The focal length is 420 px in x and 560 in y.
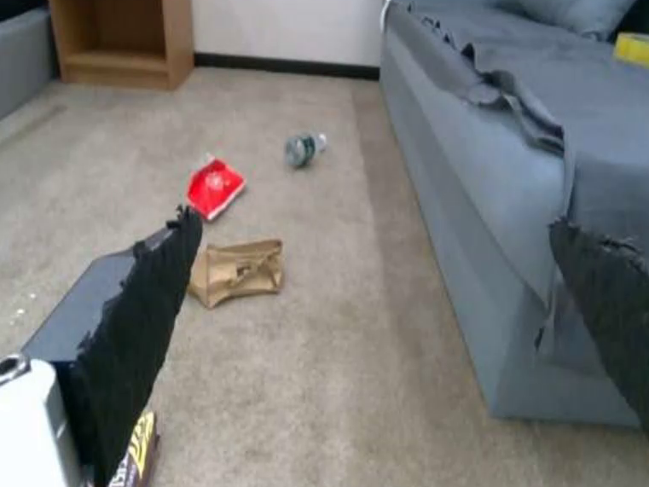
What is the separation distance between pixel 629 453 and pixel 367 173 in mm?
761

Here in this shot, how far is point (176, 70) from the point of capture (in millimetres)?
1587

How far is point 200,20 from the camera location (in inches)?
69.73

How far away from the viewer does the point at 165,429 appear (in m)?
0.55

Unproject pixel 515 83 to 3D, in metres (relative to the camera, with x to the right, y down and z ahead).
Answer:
(0.263, -0.166, 0.555)

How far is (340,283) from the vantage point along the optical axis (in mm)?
801

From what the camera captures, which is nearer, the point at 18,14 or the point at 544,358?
the point at 544,358

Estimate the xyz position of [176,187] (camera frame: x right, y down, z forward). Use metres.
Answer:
(-0.362, -0.104, 1.022)

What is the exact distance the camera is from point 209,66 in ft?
6.01

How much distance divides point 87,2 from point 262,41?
2.219ft

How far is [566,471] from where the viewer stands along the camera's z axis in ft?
1.78

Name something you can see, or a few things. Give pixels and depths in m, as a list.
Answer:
- paper (236, 271): 0.747 m

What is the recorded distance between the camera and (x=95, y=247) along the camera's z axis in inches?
32.44

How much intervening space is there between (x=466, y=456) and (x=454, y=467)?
0.03 metres

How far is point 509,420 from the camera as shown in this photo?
0.60 metres

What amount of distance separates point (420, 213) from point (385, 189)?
12.3 cm

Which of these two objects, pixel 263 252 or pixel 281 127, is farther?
pixel 281 127

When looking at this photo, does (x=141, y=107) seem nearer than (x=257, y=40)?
Yes
